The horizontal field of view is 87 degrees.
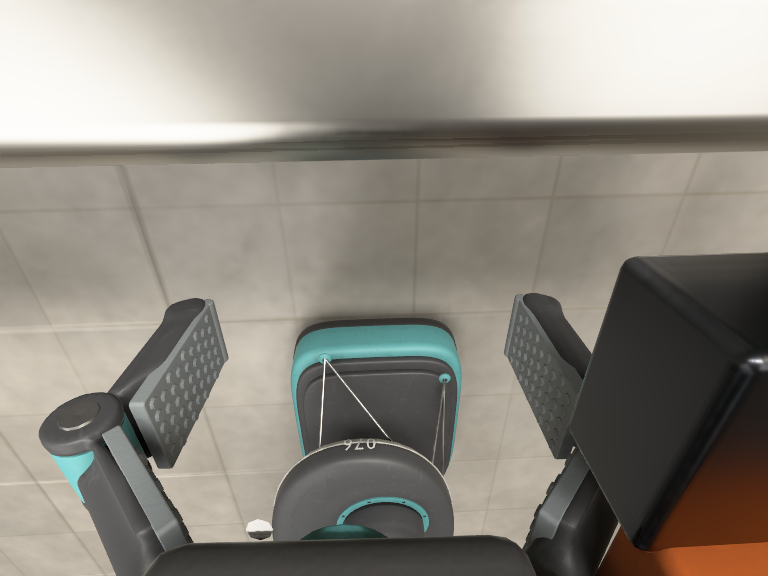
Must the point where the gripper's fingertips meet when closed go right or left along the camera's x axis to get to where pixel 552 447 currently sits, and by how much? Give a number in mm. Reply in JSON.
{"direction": "right", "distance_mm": 50}

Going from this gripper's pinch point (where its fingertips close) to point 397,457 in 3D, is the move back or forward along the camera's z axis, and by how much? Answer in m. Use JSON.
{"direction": "forward", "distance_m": 0.571}

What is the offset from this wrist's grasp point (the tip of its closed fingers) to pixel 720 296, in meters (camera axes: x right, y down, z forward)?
(0.043, -0.012, -0.091)

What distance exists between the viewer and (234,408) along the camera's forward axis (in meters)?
1.18

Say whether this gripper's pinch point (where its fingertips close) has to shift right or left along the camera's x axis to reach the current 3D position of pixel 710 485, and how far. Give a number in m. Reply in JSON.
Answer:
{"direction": "right", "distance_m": 0.043}

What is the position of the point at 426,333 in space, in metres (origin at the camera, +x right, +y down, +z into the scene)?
(0.101, 0.108, 0.957)

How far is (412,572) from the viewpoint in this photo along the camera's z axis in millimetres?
31

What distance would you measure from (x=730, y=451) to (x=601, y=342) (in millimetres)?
20

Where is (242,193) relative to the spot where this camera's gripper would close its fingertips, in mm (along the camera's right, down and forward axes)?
(-293, -212, 718)

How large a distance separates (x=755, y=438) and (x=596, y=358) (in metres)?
0.02

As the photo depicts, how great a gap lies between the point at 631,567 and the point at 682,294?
42mm

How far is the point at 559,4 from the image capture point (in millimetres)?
69

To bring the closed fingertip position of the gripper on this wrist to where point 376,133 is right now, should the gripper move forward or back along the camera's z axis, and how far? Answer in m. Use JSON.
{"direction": "back", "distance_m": 0.057}

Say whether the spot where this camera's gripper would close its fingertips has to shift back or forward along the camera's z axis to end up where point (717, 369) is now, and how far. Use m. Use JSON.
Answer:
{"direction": "back", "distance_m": 0.096}

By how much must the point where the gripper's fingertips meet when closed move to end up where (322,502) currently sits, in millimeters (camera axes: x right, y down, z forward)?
(-105, 374, 592)

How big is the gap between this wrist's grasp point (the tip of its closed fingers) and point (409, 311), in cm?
89.8

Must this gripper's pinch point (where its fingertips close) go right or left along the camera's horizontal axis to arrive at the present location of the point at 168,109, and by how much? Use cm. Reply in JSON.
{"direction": "left", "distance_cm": 3.4}

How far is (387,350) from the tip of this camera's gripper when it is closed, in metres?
0.79

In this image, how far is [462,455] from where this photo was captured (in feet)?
4.39

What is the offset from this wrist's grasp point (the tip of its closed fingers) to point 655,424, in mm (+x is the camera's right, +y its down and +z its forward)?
(39, 4, -87)
